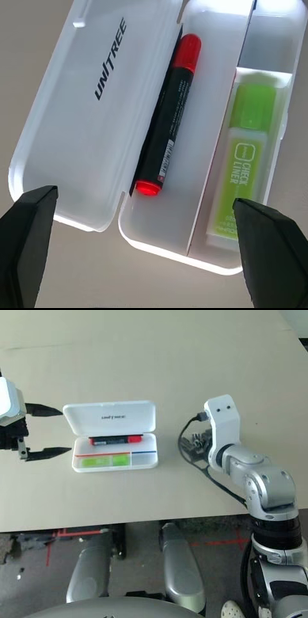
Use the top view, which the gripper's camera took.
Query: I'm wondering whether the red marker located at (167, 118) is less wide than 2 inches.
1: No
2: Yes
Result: 2
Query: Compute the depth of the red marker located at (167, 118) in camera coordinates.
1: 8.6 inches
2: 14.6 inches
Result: 1
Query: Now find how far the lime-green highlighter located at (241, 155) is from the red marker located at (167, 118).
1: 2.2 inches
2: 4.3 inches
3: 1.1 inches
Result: 1
